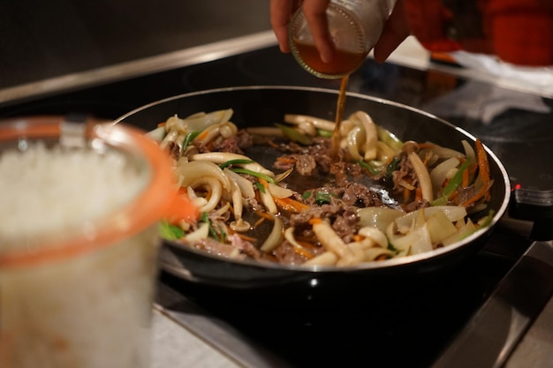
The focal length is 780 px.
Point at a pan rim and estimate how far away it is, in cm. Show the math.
Location: (364, 265)
Opposite edges: (117, 120), (498, 219)
Span in pixels = √((498 − 117)² + (219 − 120)²) = 394 px
Physical span ≈ 23.7 cm
Depth = focal length × physical span ÷ span in pixels = 780 × 23.7 ÷ 394 = 46.9 cm
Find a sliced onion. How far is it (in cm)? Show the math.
Location: (274, 235)
Opposite edges: (268, 251), (280, 218)
Span in pixels = √((280 − 268)² + (251 − 218)²) = 35 px
Physical span ≈ 2.6 cm
Depth = focal length × physical span ÷ span in pixels = 780 × 2.6 ÷ 35 = 57.9 cm
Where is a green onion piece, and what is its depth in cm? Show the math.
Location: (451, 185)
Opposite edges: (437, 205), (470, 160)
Span in pixels = √((470 − 437)² + (205 − 160)²) = 56 px
Physical span ≈ 4.5 cm
Depth = focal length × physical span ÷ span in pixels = 780 × 4.5 ÷ 56 = 62.7 cm
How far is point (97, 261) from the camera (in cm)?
36.4
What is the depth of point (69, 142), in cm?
39.4
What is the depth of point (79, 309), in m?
0.369
